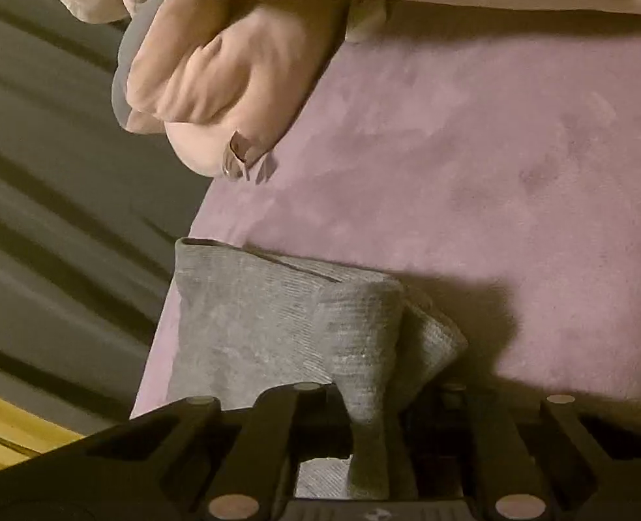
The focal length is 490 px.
[request] what is distance of the spot at column 91, row 134 to the camera
In inches, please.
[reply] 44.1 inches
[request] Let me know the depth of the pink cover at column 601, row 173. In inches, please. Not visible? Then just say "NOT_FOUND".
[reply] 5.0 inches
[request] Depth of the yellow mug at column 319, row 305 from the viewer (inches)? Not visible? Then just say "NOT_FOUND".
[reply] NOT_FOUND
